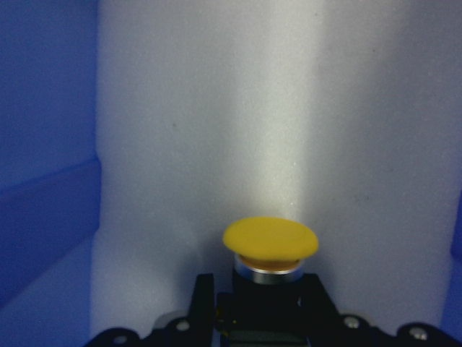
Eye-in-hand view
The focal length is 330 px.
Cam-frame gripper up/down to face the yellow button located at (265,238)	up
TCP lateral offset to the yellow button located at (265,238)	0.2cm right
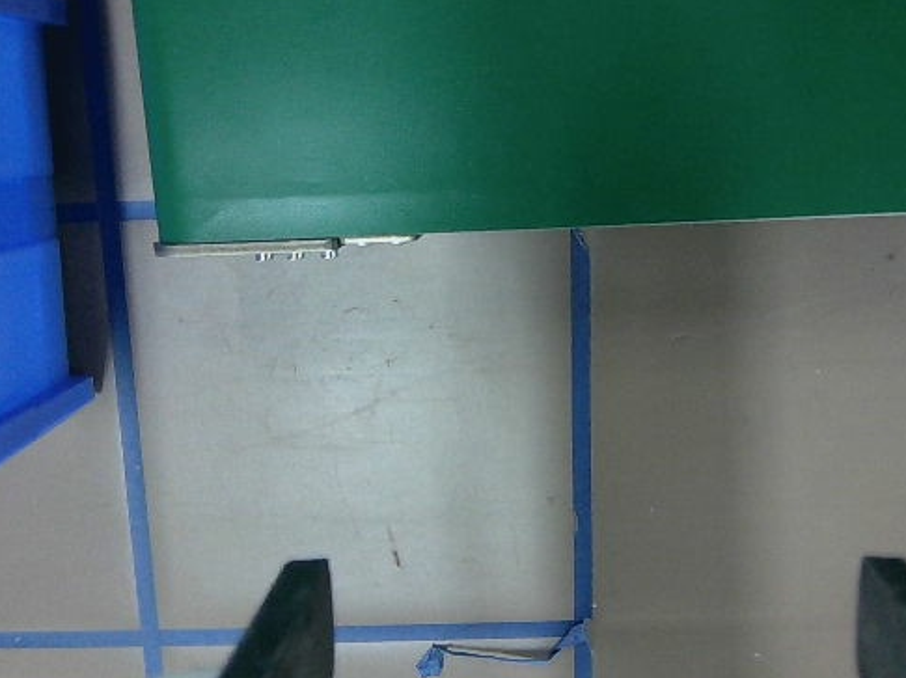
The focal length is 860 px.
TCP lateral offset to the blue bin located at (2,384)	24.9cm left
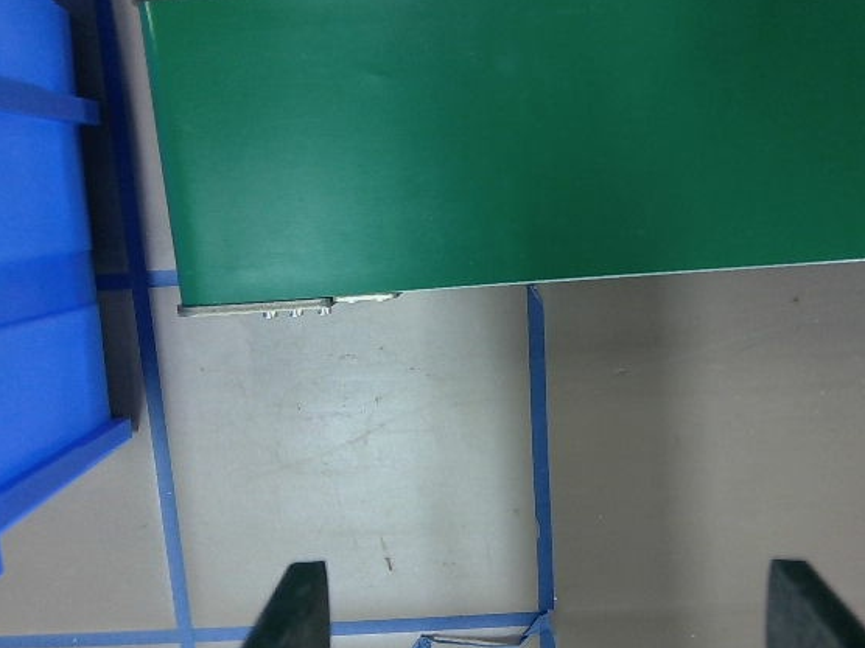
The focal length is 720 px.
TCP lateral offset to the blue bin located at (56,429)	24.8cm left
